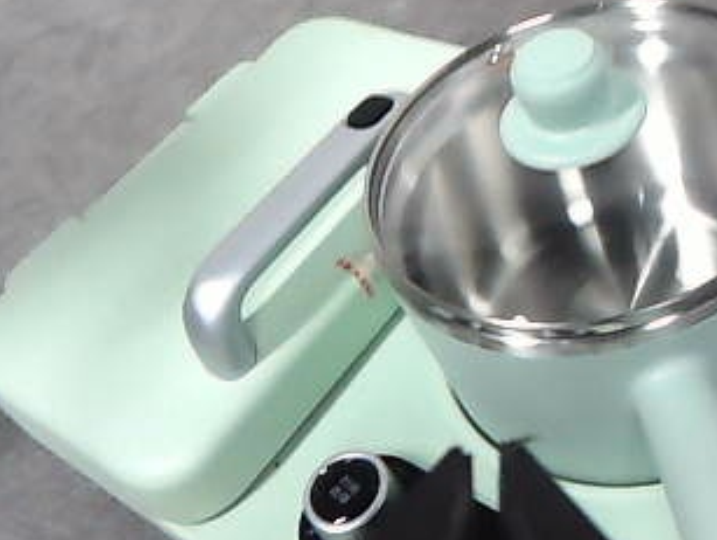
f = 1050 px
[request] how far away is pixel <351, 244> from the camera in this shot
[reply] I'd say 17.3 inches.
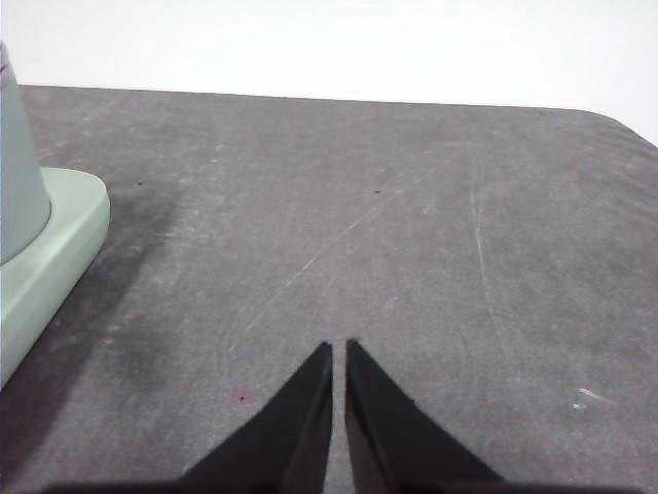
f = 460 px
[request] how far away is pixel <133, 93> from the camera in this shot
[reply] I'd say 25.8 inches.
